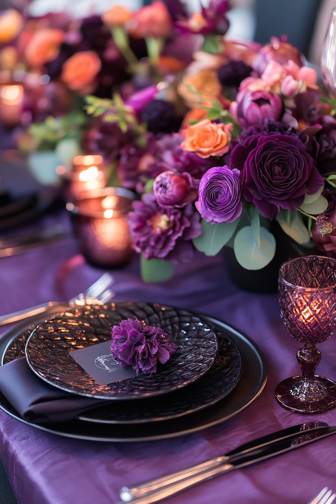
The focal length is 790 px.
- Okay, and how long is the glossy black plate rim seen at [116, 395]?
- 0.193 m
- If I'm looking through this camera, how far away is the black vase?
- 1.080 m
- I want to know how far the glossy black plate rim seen at [116, 395] is from the camera.
- 0.807 m
- depth from camera for the dark dinner plate seen at [168, 401]
- 0.823 m
- What would the dark dinner plate seen at [168, 401] measure tip to tip?
- 0.242 m
- will need to grip the black vase, how wide is it
- 0.118 m
- How far do you reckon the black vase seen at [269, 270] is from the dark dinner plate seen at [168, 401]?
- 0.320 m
